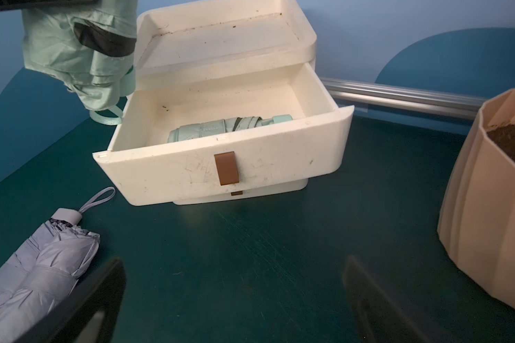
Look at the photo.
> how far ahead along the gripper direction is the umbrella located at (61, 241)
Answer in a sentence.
In the pointing direction, the distance still to close between the jaws and the umbrella located at (61, 241) is 20.8 centimeters.
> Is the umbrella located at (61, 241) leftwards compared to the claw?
Yep.
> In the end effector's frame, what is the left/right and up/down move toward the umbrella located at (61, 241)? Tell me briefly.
Go 27.6 centimeters to the left and 21.0 centimeters down.
